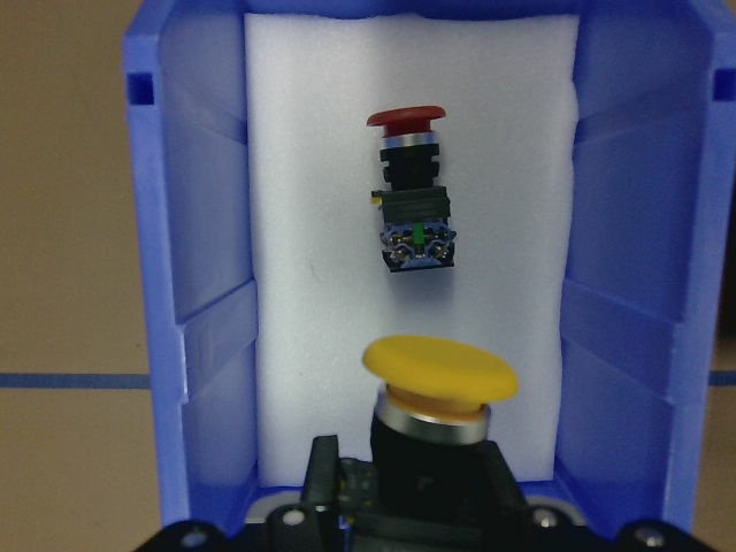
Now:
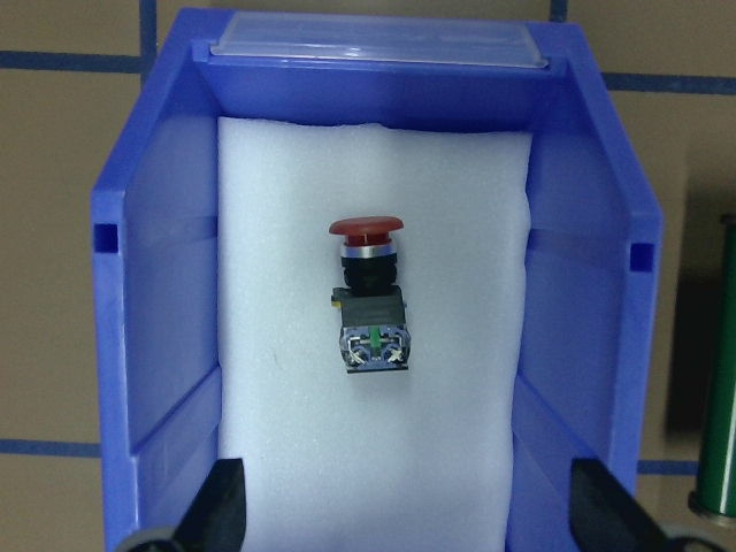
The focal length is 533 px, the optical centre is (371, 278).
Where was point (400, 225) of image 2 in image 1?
[442, 114]
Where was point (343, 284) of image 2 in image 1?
[381, 184]
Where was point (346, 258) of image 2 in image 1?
[386, 150]
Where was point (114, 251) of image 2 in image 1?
[150, 103]
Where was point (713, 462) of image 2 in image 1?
out of view
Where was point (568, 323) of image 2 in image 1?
[629, 196]
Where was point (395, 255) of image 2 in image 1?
[436, 146]
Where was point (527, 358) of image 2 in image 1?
[577, 256]
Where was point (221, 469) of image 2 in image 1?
on the gripper
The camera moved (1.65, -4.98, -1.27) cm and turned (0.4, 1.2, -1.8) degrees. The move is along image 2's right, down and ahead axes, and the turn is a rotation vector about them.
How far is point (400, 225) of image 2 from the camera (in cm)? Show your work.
Same point in image 1: (442, 114)
Lens distortion: small
With the camera's turn undone = (442, 114) rotated by (-0.4, -1.2, 1.8) degrees = (436, 121)
Parallax in y = 121 - 225 = -104 px
Pixels from centre = 121 - 278 = -157 px
Depth = (focal length · move down - pixels from centre · move ahead) / parallax = (533 · (-4.98) - (-157) · (-1.27)) / (-104) = (-2654.34 - 199.39) / (-104) = -2853.73 / (-104) = 27.4 cm
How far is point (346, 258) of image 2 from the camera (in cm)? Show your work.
Same point in image 1: (386, 150)
Lens distortion: small
With the camera's turn undone = (386, 150) rotated by (-0.4, -1.2, 1.8) degrees = (379, 154)
Parallax in y = 154 - 258 = -104 px
Pixels from centre = 154 - 278 = -124 px
Depth = (focal length · move down - pixels from centre · move ahead) / parallax = (533 · (-4.98) - (-124) · (-1.27)) / (-104) = (-2654.34 - 157.48) / (-104) = -2811.82 / (-104) = 27.0 cm
